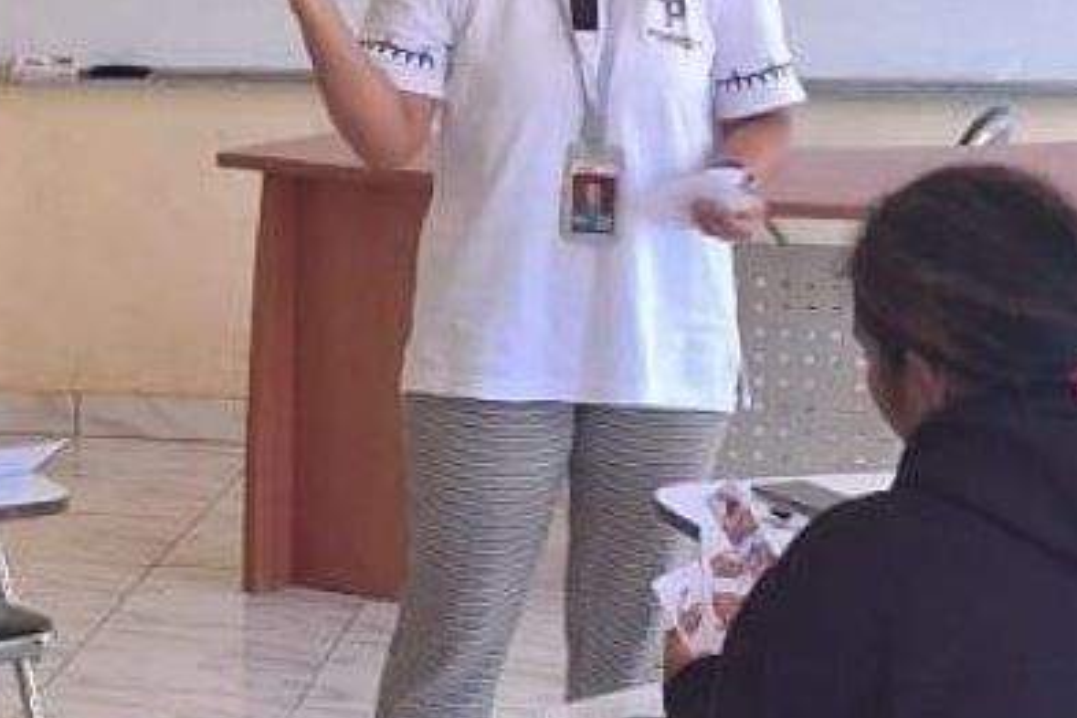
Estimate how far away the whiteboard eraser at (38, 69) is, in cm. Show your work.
Opposite edges: (0, 70), (83, 70)
True size ≈ 19.6 cm
Size in pixels = 83 - 0 = 83 px
Focal length ≈ 3280 px
Depth = focal length * true size / size in pixels = 3280 * 19.6 / 83 = 774.6 cm
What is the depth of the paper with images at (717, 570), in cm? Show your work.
Opposite edges: (760, 498), (664, 645)
True size ≈ 14.0 cm
Size in pixels = sqrt((760 - 664)^2 + (645 - 498)^2) = 176 px
Depth = focal length * true size / size in pixels = 3280 * 14.0 / 176 = 260.9 cm
